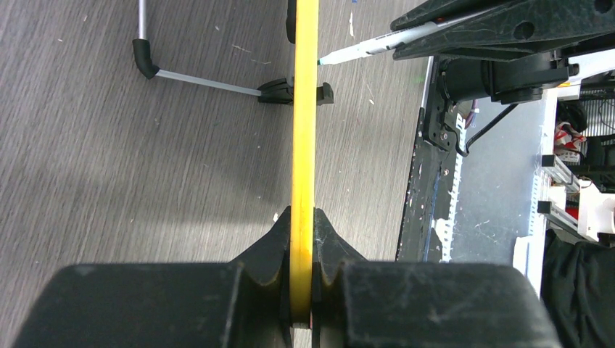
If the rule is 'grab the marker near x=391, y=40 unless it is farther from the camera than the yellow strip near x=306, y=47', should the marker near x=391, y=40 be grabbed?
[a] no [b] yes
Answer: a
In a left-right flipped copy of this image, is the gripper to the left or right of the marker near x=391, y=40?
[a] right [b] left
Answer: a
